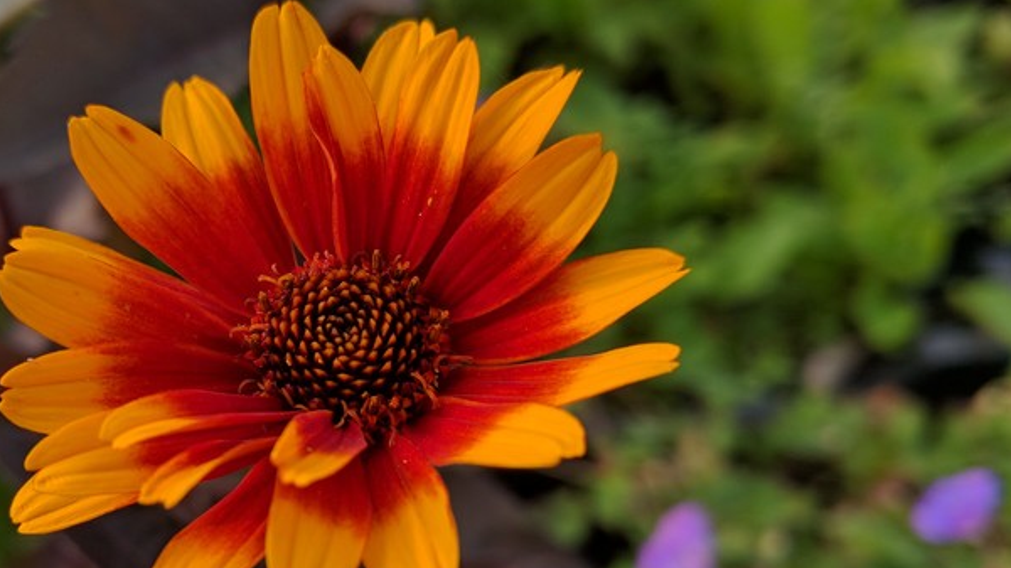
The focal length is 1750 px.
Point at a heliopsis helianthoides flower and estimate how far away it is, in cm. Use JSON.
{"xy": [319, 312], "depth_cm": 17.4}
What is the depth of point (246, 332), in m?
0.176
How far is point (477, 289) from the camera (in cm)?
17.4
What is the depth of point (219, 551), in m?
0.155
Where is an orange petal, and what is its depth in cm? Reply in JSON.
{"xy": [292, 122], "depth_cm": 16.9}
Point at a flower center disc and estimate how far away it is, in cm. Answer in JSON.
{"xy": [349, 342], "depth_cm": 17.3}
